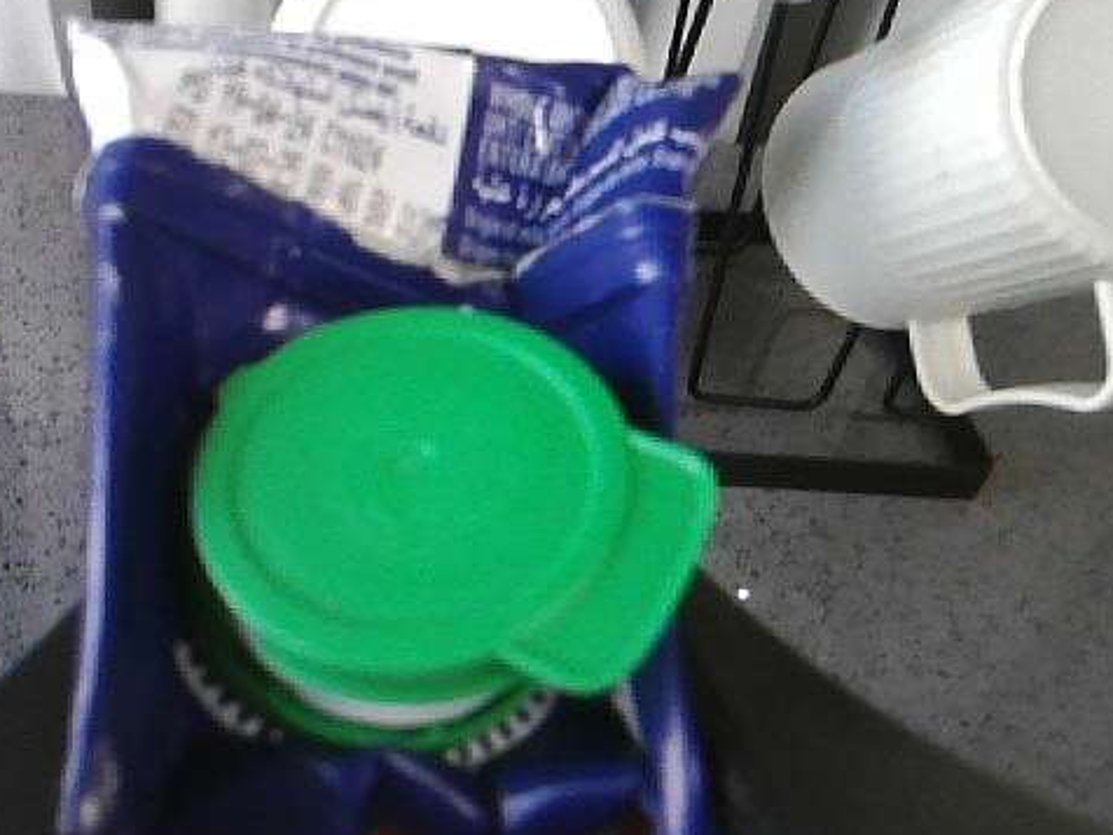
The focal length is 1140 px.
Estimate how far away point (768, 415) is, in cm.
37.3
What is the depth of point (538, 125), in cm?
9.5
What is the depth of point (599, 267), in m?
0.087
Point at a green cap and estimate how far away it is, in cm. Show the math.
Location: (429, 492)
Opposite edges: (380, 312), (520, 707)
Apparent size = √((520 − 380)² + (707 − 312)²) = 419 px
Actual size ≈ 2.9 cm
Distance = focal length × actual size ÷ apparent size = 1140 × 2.9 ÷ 419 = 7.9 cm
